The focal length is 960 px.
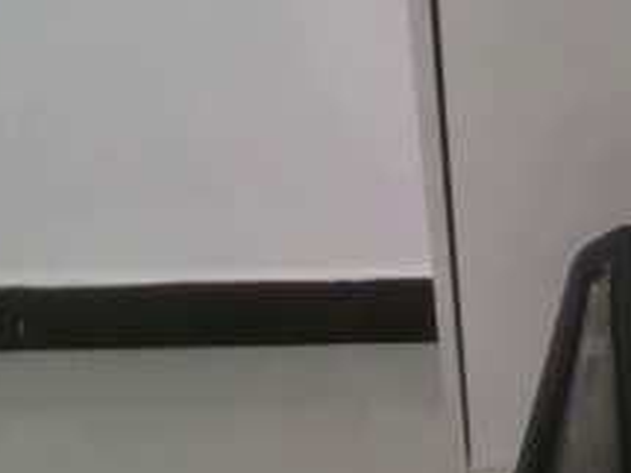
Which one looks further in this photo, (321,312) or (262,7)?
(321,312)

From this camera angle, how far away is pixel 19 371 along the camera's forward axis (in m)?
1.003

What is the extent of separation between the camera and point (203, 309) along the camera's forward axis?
3.157 ft

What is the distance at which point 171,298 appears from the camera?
0.959 meters

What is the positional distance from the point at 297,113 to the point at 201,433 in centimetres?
30.2

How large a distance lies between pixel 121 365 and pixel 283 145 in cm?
28.5

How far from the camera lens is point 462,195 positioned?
49.2 cm

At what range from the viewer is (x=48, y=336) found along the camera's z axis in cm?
100.2

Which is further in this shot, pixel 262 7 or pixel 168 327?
pixel 168 327

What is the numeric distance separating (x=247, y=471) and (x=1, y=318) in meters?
0.288

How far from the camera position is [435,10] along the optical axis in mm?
433

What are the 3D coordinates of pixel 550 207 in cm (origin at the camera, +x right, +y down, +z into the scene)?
(12.1, -1.6, 49.4)

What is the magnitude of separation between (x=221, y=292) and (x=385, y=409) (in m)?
0.189

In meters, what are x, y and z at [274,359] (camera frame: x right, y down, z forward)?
(-0.036, 0.119, 0.962)

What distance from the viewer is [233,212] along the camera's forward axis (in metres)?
0.906

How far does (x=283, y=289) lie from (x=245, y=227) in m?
0.069

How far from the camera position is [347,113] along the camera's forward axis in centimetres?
82.7

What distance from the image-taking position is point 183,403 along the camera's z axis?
0.940m

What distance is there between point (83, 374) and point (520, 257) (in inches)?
22.97

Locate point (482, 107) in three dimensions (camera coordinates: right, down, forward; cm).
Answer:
(7.9, -6.2, 46.1)
